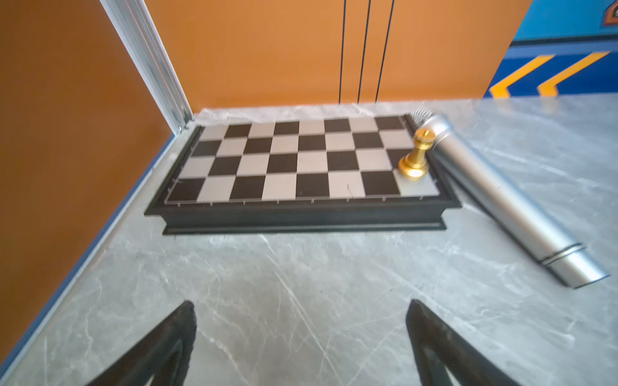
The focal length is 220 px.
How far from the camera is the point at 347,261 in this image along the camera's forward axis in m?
0.215

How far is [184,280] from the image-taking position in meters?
0.216

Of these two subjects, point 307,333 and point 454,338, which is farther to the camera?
point 307,333

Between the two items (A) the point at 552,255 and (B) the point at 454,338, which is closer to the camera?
(B) the point at 454,338

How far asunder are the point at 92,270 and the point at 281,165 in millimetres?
228

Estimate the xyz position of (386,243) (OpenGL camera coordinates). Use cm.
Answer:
(8.9, -5.3, -22.4)

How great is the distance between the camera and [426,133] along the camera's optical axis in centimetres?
20.3

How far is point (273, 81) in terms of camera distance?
42.4cm

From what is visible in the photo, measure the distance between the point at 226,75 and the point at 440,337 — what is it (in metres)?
0.470

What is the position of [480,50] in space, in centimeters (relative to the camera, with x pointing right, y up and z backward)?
(30.6, 22.1, -37.0)

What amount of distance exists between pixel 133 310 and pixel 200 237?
3.21 inches

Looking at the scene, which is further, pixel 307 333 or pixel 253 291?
pixel 253 291

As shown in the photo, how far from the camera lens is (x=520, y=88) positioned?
408 millimetres

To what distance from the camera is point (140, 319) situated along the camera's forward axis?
0.642 feet

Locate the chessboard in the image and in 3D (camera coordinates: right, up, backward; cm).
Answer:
(294,160), at (-0.9, 3.2, -26.2)

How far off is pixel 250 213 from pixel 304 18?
0.316m

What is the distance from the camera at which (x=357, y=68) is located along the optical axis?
400 millimetres

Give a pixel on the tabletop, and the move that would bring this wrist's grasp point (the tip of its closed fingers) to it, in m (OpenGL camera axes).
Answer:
(301, 267), offset (0.001, -0.022, -0.121)

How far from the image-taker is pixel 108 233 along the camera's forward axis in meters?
0.307
